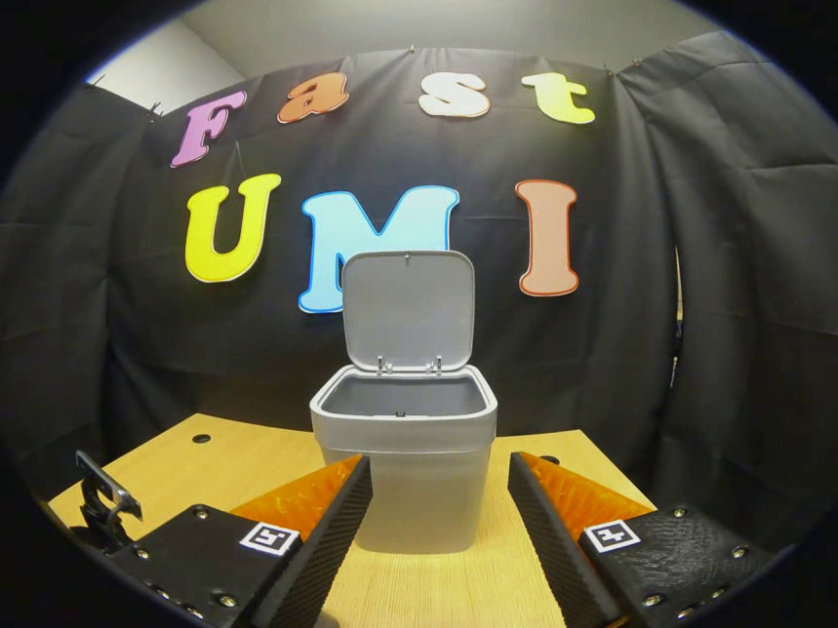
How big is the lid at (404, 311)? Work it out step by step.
Actual size ≈ 18.7 cm
Edge pixels: (343, 311), (473, 311)
Apparent size = 473 - 343 = 130 px
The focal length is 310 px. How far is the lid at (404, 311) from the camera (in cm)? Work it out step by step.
Distance from the camera = focal length × actual size / apparent size = 310 × 18.7 / 130 = 44.6 cm
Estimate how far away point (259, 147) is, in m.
0.596
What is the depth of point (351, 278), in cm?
41.8
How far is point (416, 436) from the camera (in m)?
0.252
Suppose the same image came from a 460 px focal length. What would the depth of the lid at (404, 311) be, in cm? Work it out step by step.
Distance from the camera = focal length × actual size / apparent size = 460 × 18.7 / 130 = 66.2 cm
